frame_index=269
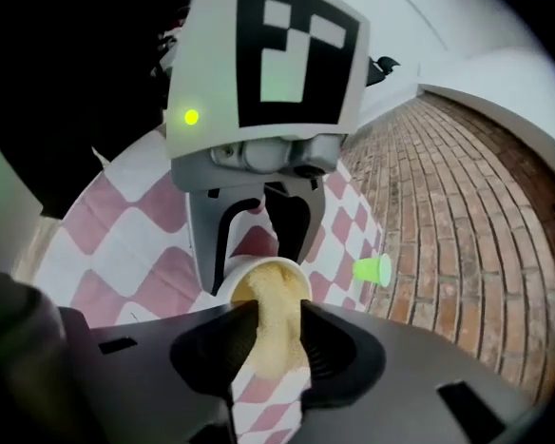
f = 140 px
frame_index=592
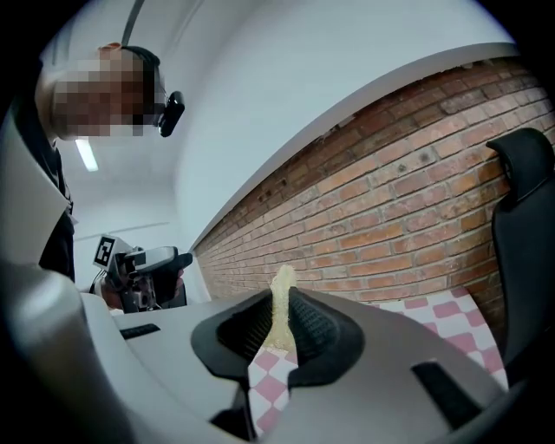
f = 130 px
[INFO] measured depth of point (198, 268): 232.7 centimetres
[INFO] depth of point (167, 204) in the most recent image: 234.7 centimetres
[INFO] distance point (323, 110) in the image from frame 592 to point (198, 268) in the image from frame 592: 294.2 centimetres
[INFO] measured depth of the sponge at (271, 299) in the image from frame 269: 11.1 centimetres
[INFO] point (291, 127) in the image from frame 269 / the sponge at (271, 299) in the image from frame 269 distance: 12.3 centimetres
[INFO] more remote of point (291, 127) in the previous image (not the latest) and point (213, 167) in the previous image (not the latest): point (213, 167) in the previous image (not the latest)
